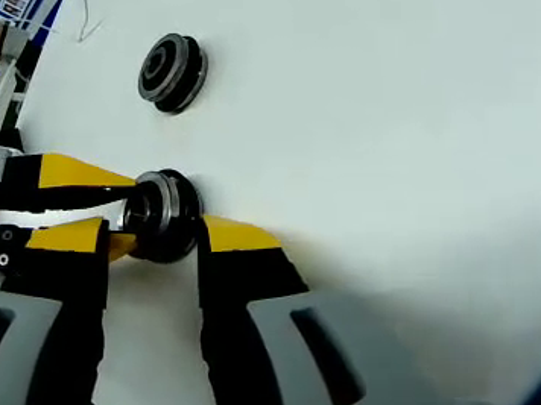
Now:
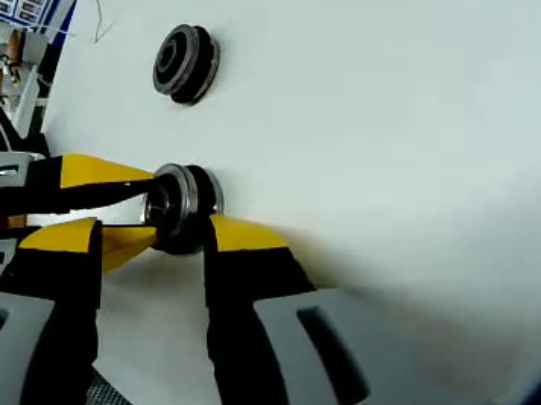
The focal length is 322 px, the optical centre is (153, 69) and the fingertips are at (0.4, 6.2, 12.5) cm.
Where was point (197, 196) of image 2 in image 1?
[178, 205]
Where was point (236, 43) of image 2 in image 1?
[225, 55]
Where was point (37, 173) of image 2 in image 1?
[14, 170]
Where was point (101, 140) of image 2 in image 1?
[77, 140]
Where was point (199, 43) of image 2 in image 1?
[189, 53]
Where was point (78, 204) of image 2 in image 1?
[55, 204]
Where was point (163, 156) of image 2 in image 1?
[143, 164]
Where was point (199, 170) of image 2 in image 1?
[182, 179]
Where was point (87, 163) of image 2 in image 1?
[67, 163]
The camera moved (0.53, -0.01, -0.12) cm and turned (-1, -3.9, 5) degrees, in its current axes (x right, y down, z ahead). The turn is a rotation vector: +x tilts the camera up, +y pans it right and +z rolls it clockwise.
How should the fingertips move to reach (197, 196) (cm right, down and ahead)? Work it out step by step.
Match in image 1: (178, 205)
Lens distortion: small
Without the rotation = (178, 205) rotated by (1, 3.9, -5) degrees = (211, 196)
Disparity in x = 211 − 197 = 14 px
Pixels from centre = 211 − 153 = 58 px
Depth = (focal length × move right − pixels from centre × move ahead) / disparity = (322 × 0.53 − 58 × (-0.12)) / 14 = (170.66 − (-6.96)) / 14 = 177.62 / 14 = 12.7 cm
Right of the camera ≈ 1.9 cm
Down from the camera ≈ 5.3 cm
Offset = (right, down, depth) − fingertips = (1.9, 5.3, 12.7) − (0.4, 6.2, 12.5) = (1.5, -0.9, 0.2) cm
If I closed now, would that point be between the fingertips? yes
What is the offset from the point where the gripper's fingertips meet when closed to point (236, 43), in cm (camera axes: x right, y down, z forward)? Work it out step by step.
Match in image 1: (225, 55)
Lens distortion: small
Without the rotation = (225, 55) rotated by (1, 3.9, -5) degrees = (247, 42)
Disparity in x = 247 − 236 = 11 px
Pixels from centre = 247 − 153 = 94 px
Depth = (focal length × move right − pixels from centre × move ahead) / disparity = (322 × 0.53 − 94 × (-0.12)) / 11 = (170.66 − (-11.28)) / 11 = 181.94 / 11 = 16.5 cm
Right of the camera ≈ 4.4 cm
Down from the camera ≈ -1.4 cm
Offset = (right, down, depth) − fingertips = (4.4, -1.4, 16.5) − (0.4, 6.2, 12.5) = (4.0, -7.6, 4.0) cm
If I closed now, would that point be between the fingertips? no
